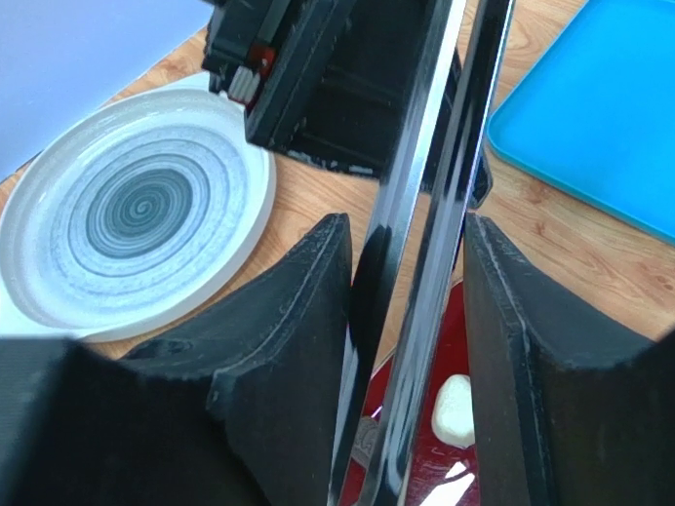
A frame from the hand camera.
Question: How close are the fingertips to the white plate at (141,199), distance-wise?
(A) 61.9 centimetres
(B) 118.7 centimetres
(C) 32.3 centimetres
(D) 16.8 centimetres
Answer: C

